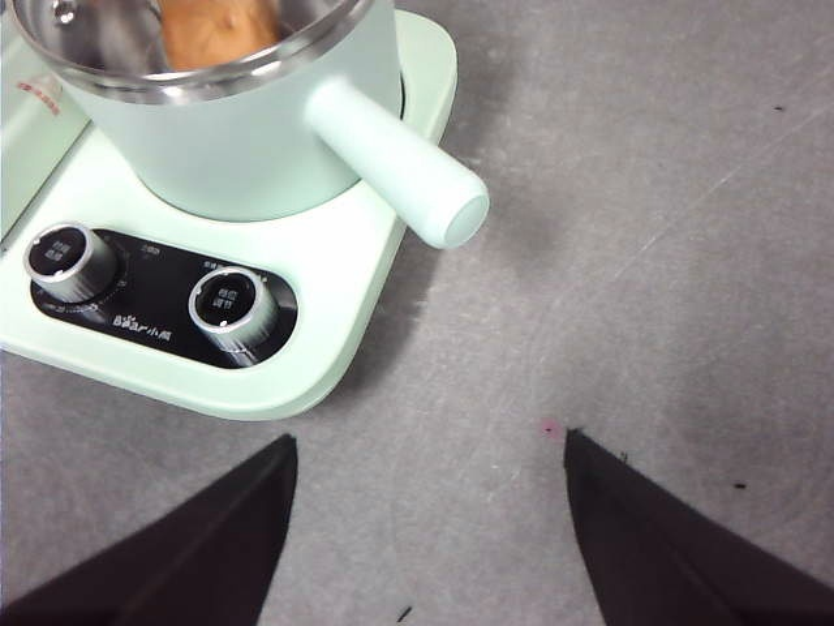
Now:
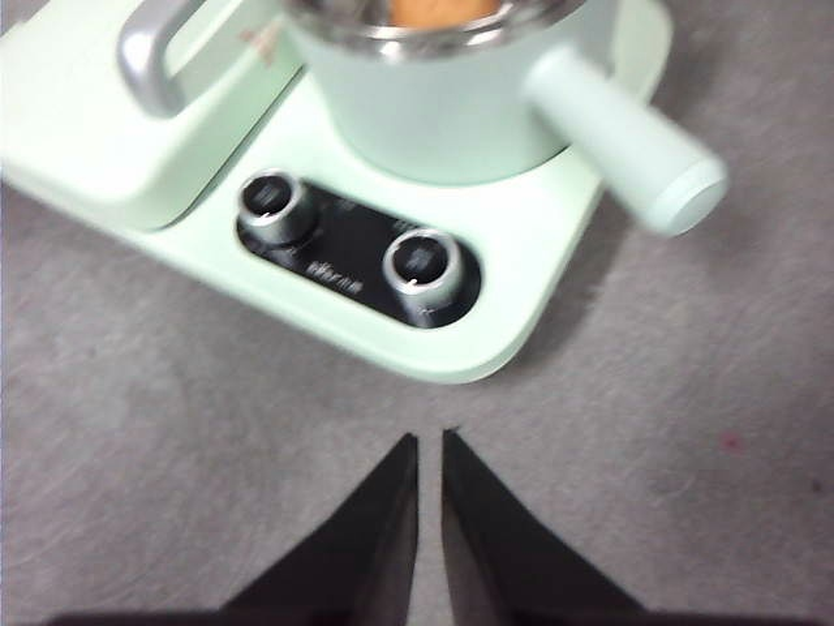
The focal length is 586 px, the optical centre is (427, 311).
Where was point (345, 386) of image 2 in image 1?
[178, 437]
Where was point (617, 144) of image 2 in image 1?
[387, 171]
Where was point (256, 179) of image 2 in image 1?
[42, 237]
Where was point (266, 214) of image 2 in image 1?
[59, 271]
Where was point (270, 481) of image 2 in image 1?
hidden
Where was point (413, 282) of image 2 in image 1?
[223, 323]
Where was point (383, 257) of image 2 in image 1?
[188, 302]
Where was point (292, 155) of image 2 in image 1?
[89, 206]
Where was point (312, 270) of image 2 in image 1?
[116, 325]
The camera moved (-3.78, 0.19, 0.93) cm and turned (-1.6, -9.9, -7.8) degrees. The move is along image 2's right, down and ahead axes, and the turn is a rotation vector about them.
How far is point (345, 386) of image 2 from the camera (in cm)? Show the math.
Same point in image 1: (178, 437)
Lens distortion: small
Corrected for the turn = (178, 437) rotated by (1.6, 9.9, 7.8) degrees = (279, 387)
Disparity in x = 279 − 345 = -66 px
Pixels from centre = 279 − 427 = -148 px
Depth = (focal length × move right − pixels from centre × move ahead) ÷ disparity = (586 × (-3.78) − (-148) × 0.93) ÷ (-66) = (-2215.08 − (-137.64)) ÷ (-66) = -2077.44 ÷ (-66) = 31.5 cm
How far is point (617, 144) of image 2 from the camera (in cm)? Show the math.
Same point in image 1: (387, 171)
Lens distortion: small
Corrected for the turn = (387, 171) rotated by (1.6, 9.9, 7.8) degrees = (509, 155)
Disparity in x = 509 − 617 = -108 px
Pixels from centre = 509 − 427 = 82 px
Depth = (focal length × move right − pixels from centre × move ahead) ÷ disparity = (586 × (-3.78) − 82 × 0.93) ÷ (-108) = (-2215.08 − 76.26) ÷ (-108) = -2291.34 ÷ (-108) = 21.2 cm
